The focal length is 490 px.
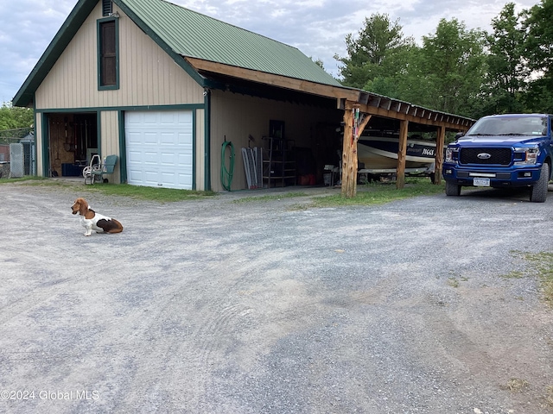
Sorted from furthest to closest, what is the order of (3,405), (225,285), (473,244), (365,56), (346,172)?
(365,56) → (346,172) → (473,244) → (225,285) → (3,405)

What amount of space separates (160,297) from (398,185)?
11.6 metres

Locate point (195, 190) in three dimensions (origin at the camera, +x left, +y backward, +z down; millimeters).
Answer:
(2508, -15172, -523)

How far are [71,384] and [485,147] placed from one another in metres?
10.4

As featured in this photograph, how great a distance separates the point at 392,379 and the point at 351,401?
1.37ft

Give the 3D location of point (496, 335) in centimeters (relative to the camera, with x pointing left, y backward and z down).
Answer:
(-175, -390, 103)

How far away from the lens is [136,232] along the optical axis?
8.48 metres

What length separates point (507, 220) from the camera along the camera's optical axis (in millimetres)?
8953

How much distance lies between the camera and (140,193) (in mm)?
14539

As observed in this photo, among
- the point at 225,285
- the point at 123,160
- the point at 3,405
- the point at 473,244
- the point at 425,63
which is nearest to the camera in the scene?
the point at 3,405

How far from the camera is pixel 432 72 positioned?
3138cm

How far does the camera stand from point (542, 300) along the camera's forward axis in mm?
4613

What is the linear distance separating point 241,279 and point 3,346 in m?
2.47

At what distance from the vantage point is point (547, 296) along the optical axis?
471 cm

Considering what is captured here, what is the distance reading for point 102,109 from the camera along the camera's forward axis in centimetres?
1734

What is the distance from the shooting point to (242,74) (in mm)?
13320

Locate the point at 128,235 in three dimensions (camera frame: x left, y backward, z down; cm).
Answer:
(247, -815, 48)

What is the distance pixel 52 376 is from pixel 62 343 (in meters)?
0.55

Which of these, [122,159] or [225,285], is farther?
[122,159]

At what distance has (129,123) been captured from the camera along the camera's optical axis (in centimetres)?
1686

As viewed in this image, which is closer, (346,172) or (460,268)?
(460,268)

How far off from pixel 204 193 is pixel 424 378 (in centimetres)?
1180

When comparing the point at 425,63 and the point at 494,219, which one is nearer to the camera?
the point at 494,219
